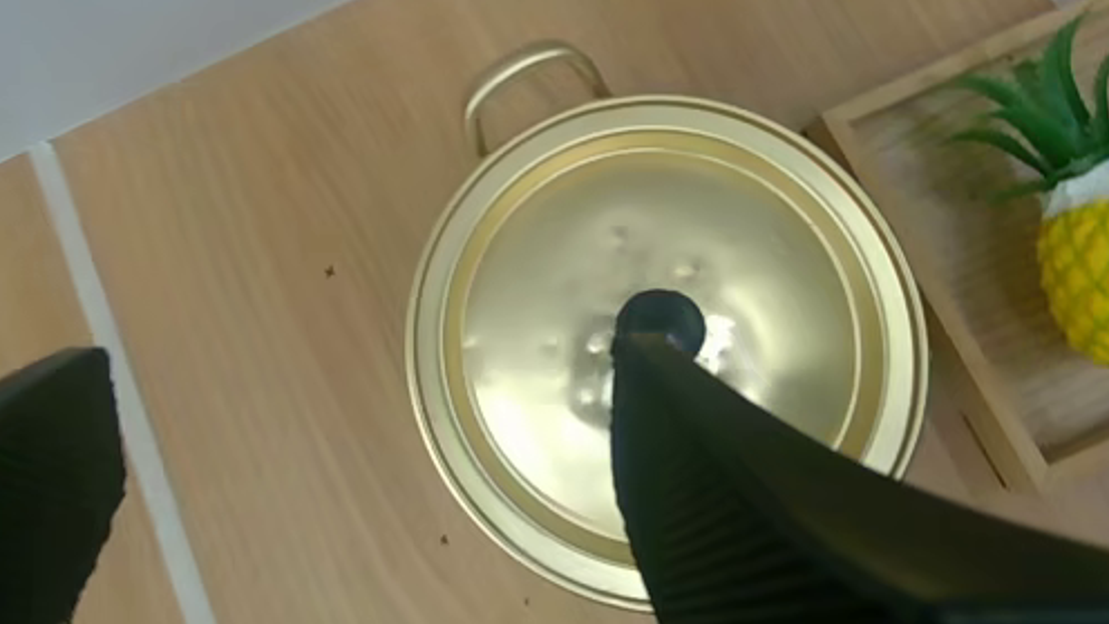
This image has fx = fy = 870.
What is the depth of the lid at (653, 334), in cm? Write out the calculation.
Actual size ≈ 16.9 cm
Edge pixels: (430, 453), (880, 214)
Apparent size = √((880 - 430)² + (453 - 214)²) = 510 px
Depth = focal length × actual size / apparent size = 870 × 16.9 / 510 = 28.8 cm
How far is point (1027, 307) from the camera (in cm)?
33.9
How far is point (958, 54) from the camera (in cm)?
35.3
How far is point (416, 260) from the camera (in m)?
0.377
